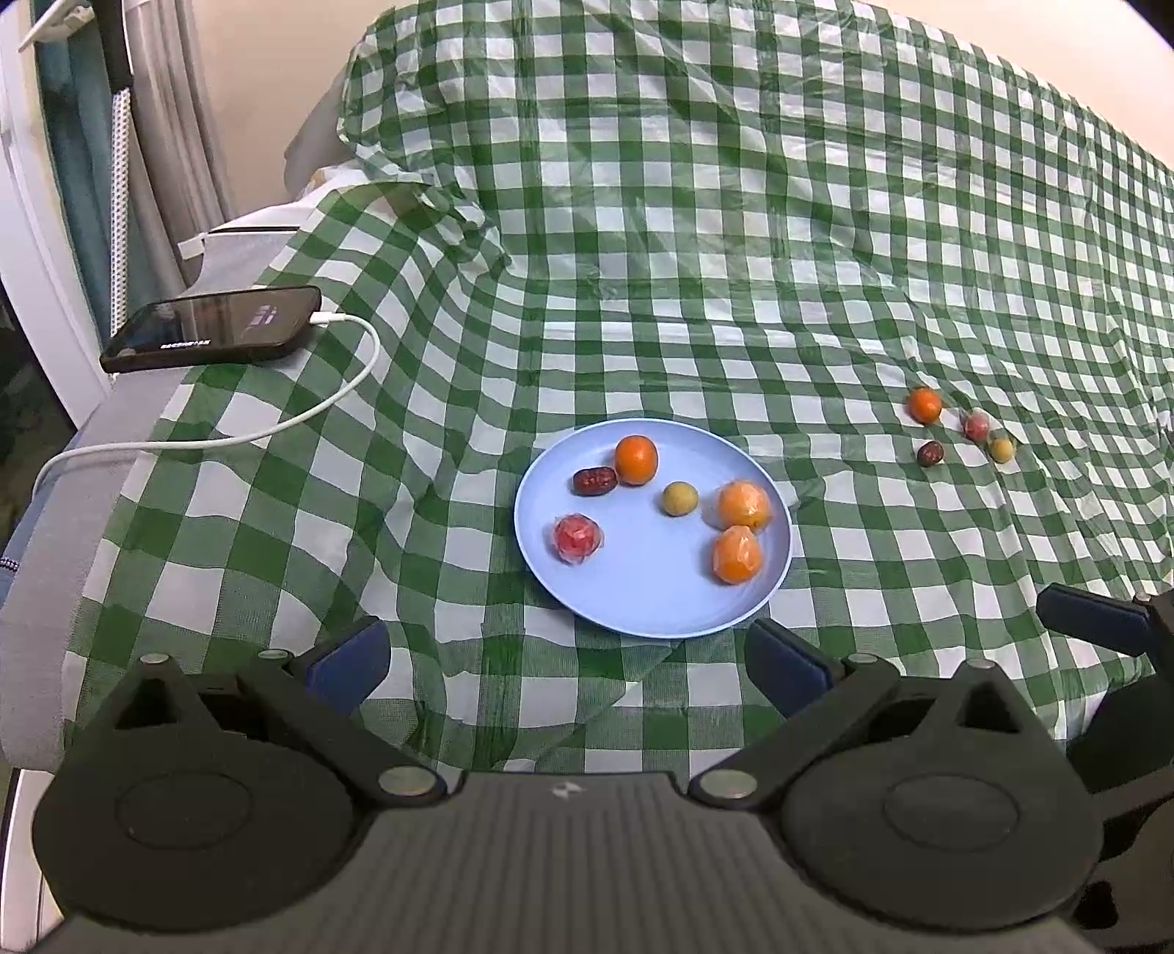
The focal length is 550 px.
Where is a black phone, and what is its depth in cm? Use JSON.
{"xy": [263, 323], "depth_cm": 29.1}
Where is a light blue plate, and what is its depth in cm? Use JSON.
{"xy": [650, 584], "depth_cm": 36.2}
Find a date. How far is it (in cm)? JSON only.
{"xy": [593, 481], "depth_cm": 40.5}
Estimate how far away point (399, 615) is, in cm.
30.6
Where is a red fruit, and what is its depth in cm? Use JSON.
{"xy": [577, 534], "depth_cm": 35.6}
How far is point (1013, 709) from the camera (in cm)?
6.3
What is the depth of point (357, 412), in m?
0.33
